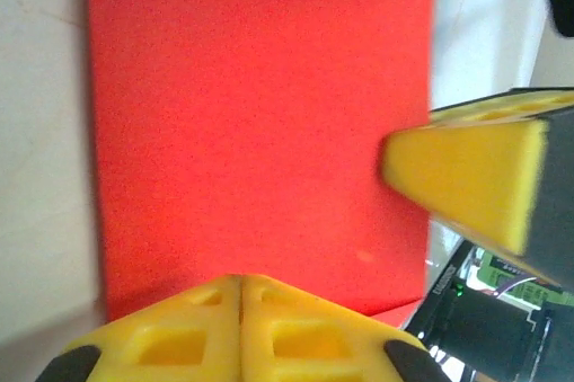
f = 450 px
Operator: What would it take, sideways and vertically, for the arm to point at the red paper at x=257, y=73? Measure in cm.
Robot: 0.4 cm right, then 4.0 cm up
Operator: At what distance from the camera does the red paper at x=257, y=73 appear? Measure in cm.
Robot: 10.0 cm
